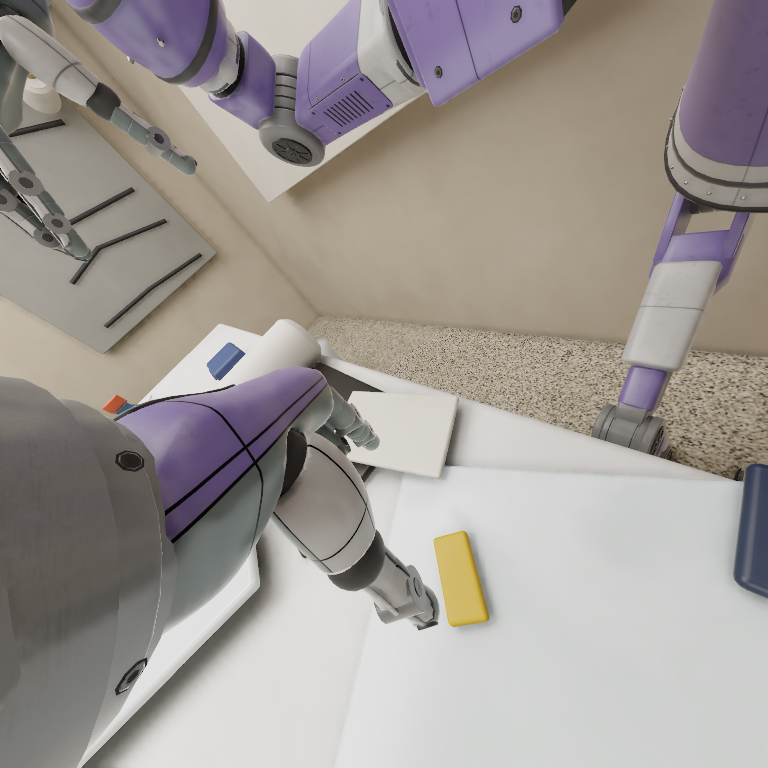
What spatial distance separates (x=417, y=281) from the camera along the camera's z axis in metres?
1.467

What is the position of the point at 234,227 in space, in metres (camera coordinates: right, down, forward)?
(-1.130, -1.182, 2.153)

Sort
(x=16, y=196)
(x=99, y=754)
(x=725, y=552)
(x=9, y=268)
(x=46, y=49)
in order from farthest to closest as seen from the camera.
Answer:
(x=9, y=268), (x=99, y=754), (x=16, y=196), (x=46, y=49), (x=725, y=552)

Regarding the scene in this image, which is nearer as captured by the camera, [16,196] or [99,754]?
[16,196]

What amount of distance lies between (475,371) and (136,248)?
7.188ft

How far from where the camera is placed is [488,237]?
1027 millimetres

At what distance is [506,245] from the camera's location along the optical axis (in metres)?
1.010

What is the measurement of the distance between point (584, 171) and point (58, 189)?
8.137ft

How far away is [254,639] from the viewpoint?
0.893ft

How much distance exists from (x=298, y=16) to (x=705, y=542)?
120.1 cm

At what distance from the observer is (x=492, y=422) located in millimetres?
280

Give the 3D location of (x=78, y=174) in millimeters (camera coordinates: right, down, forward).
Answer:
(-1697, -1164, 1583)

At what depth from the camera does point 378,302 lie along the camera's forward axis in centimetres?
188.6

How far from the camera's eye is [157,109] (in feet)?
5.321

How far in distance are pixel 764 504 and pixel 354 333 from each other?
2117mm

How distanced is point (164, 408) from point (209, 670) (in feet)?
1.202

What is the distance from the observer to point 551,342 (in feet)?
3.969

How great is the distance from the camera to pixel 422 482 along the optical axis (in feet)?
0.887

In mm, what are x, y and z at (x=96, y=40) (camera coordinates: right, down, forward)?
(-1466, -1752, 1453)

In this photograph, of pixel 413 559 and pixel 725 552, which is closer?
pixel 725 552

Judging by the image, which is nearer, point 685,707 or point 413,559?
point 685,707

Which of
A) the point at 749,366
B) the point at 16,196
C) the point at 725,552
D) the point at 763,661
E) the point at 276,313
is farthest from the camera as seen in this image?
the point at 276,313

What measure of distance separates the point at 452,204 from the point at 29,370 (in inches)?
97.27
